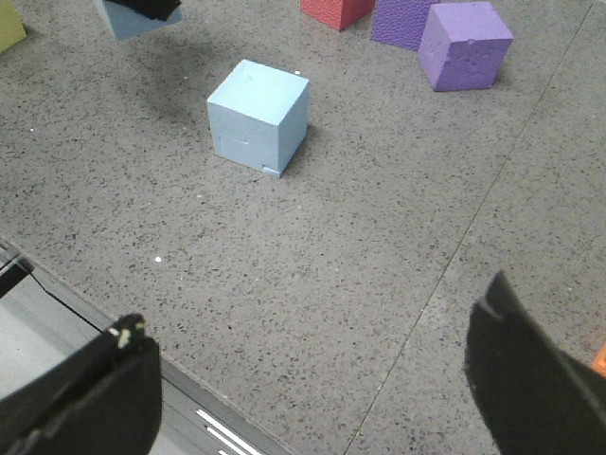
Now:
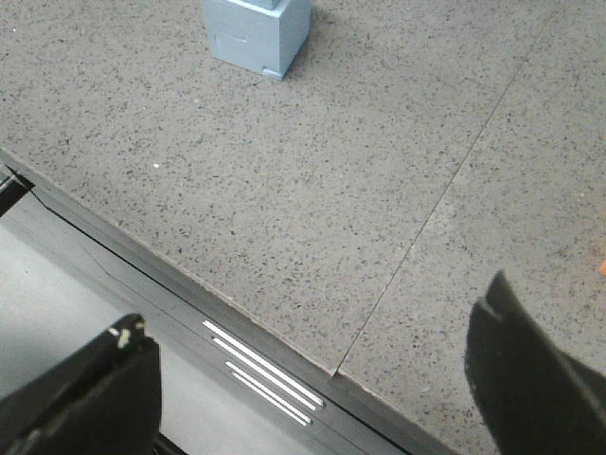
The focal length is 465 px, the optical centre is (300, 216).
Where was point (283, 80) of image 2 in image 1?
[281, 176]
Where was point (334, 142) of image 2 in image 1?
[329, 236]
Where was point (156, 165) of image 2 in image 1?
[158, 259]
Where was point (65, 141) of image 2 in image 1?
[72, 236]
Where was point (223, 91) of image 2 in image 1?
[225, 187]
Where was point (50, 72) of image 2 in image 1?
[62, 169]
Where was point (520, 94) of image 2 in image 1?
[504, 190]
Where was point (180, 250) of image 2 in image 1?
[177, 346]
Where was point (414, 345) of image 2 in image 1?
[411, 447]
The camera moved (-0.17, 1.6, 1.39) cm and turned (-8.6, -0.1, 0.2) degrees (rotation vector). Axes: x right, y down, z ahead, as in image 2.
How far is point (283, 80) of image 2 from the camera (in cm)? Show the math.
Match in image 1: (281, 176)
Lens distortion: small
Without the rotation = (281, 176) rotated by (8.6, 0.1, -0.2) degrees = (281, 104)
Disparity in y = 104 − 80 = 24 px
Pixels from centre = 104 − 216 = -112 px
Depth = (focal length × move down − pixels from centre × move ahead) ÷ disparity = (465 × 1.6 − (-112) × 1.39) ÷ 24 = (744 − (-155.68)) ÷ 24 = 899.68 ÷ 24 = 37.5 cm
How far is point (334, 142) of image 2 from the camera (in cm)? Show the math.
Match in image 1: (329, 236)
Lens distortion: small
Without the rotation = (329, 236) rotated by (8.6, 0.1, -0.2) degrees = (330, 166)
Disparity in y = 166 − 142 = 24 px
Pixels from centre = 166 − 216 = -50 px
Depth = (focal length × move down − pixels from centre × move ahead) ÷ disparity = (465 × 1.6 − (-50) × 1.39) ÷ 24 = (744 − (-69.5)) ÷ 24 = 813.5 ÷ 24 = 33.9 cm
